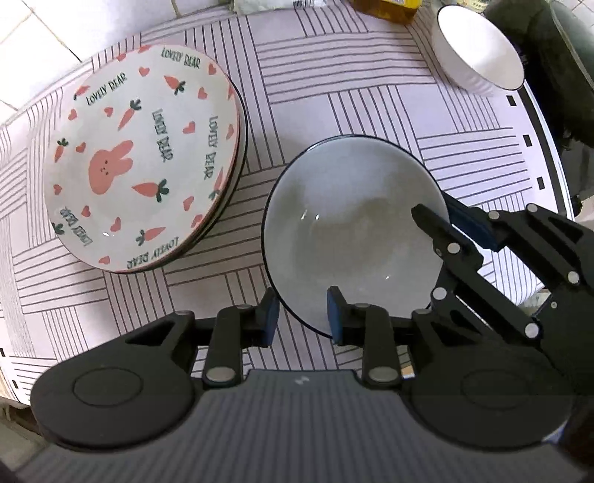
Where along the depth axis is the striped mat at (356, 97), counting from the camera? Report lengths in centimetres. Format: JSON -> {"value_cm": 24.0}
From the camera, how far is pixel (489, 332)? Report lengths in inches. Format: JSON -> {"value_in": 3.8}
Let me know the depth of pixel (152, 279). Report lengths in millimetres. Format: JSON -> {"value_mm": 223}
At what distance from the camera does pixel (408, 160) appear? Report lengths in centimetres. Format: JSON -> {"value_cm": 16.0}
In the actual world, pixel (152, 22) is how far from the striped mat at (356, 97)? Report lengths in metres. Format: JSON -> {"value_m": 0.269}
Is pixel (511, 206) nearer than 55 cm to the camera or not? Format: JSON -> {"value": true}
